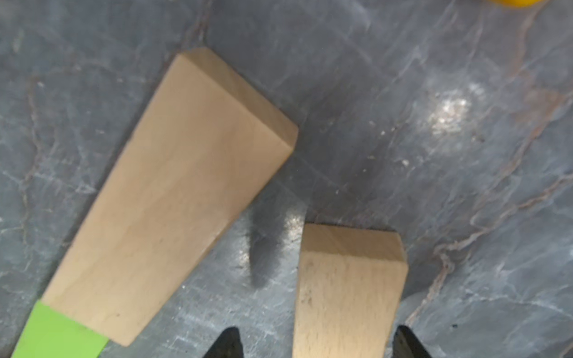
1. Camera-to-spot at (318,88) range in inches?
About 3.0 inches
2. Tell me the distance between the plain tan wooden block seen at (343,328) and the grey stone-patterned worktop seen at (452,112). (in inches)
About 2.6 inches
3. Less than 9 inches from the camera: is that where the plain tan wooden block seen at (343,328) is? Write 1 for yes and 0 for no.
1
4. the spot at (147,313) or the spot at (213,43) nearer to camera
The spot at (213,43)
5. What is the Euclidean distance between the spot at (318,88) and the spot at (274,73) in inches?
About 0.5 inches
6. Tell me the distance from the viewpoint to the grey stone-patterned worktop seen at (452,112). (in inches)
About 2.9 inches
